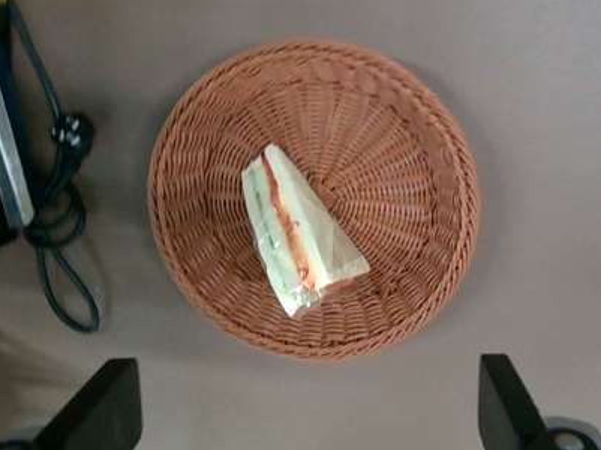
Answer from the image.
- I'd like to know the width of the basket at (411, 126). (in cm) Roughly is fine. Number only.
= 29
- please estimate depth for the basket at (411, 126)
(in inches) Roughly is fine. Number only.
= 21
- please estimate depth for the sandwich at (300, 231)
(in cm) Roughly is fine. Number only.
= 47
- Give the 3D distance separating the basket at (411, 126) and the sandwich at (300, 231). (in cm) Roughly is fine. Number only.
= 14
